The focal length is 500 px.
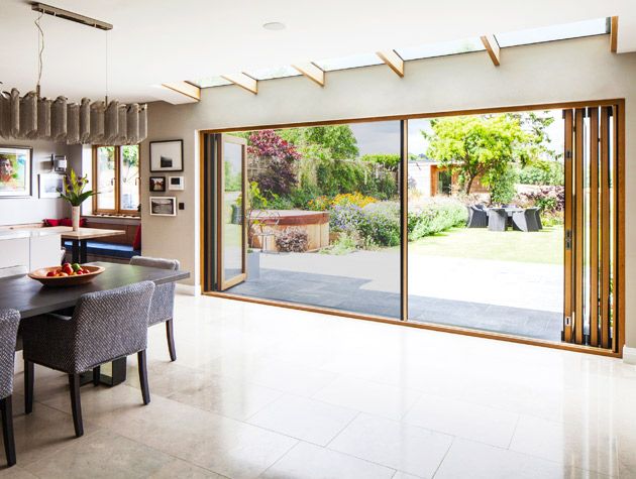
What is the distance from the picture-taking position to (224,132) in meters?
6.20

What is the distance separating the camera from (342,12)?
332 cm

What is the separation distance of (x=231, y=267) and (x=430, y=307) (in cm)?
267

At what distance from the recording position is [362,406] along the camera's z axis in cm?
313

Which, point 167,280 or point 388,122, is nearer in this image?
point 167,280

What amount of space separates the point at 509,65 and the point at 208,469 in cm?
389

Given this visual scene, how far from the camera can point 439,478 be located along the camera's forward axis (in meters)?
2.35

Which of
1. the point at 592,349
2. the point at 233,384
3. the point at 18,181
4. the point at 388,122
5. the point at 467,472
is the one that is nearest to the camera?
the point at 467,472

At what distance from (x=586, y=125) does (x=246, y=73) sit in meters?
3.41

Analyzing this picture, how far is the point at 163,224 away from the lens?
655 cm

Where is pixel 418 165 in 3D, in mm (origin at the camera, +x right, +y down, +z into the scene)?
(1145, -840, 5684)

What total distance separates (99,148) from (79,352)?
677cm

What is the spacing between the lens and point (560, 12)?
326 centimetres

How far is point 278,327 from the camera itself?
4.93 m

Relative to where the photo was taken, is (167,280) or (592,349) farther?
(592,349)

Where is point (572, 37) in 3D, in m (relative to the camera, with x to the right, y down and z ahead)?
(2.08, -1.64, 4.06)

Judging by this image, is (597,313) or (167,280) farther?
(597,313)

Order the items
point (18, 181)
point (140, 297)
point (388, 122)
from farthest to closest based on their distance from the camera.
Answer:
point (18, 181) > point (388, 122) > point (140, 297)

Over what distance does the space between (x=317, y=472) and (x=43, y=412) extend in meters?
1.75

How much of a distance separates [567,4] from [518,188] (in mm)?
2605

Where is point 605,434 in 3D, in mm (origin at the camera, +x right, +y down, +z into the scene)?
(1615, 1095, 2803)

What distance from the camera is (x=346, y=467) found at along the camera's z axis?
8.00 feet

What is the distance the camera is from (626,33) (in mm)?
3504
